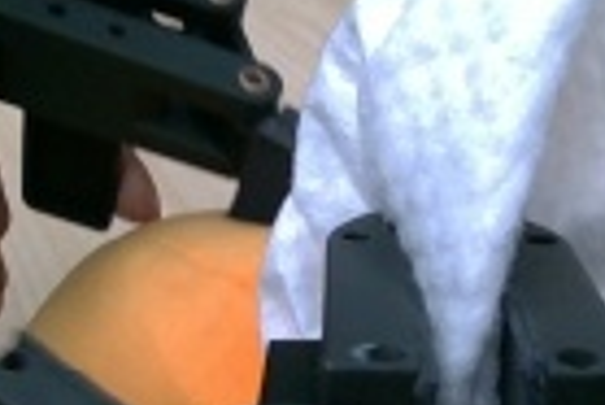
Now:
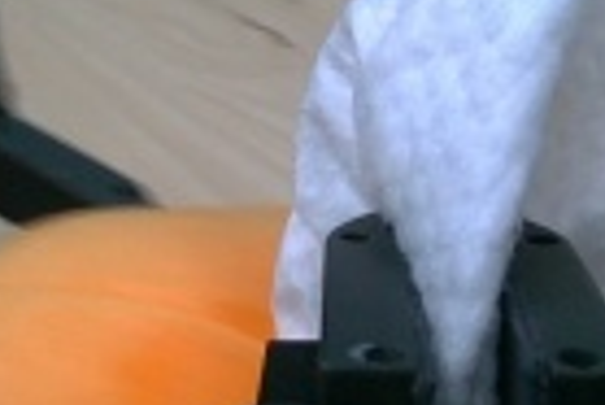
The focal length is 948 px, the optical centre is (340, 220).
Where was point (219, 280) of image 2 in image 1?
hidden
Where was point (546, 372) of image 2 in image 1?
on the gripper
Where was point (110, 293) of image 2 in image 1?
hidden
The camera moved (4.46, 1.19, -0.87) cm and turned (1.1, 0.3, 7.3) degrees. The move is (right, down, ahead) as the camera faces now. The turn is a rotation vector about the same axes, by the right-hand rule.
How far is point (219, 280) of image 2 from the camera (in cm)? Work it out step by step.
Same point in image 1: hidden, so can't triangulate
Estimated depth ≈ 11.8 cm
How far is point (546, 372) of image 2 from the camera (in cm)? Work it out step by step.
Same point in image 1: it moves with the camera, so can't triangulate
Estimated depth ≈ 7.4 cm
